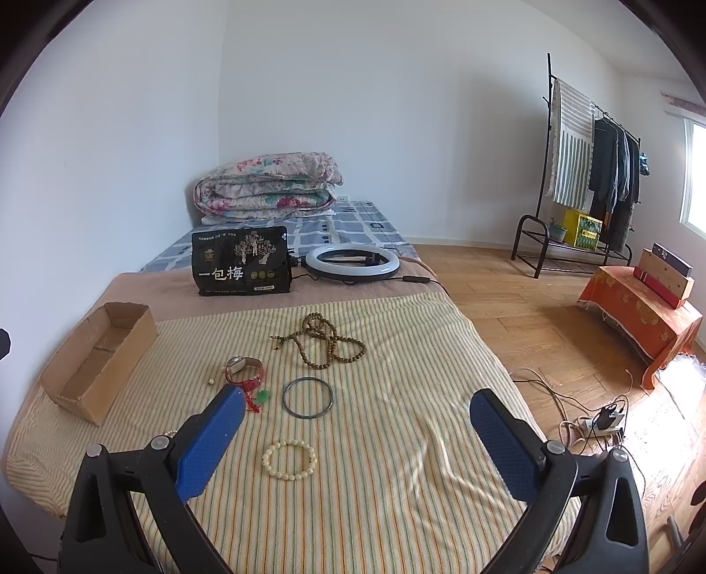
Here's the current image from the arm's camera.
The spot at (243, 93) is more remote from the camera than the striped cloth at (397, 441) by 36 in.
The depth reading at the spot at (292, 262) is 28 in.
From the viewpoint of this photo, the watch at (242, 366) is 15 in away.
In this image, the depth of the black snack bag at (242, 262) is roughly 22 in.
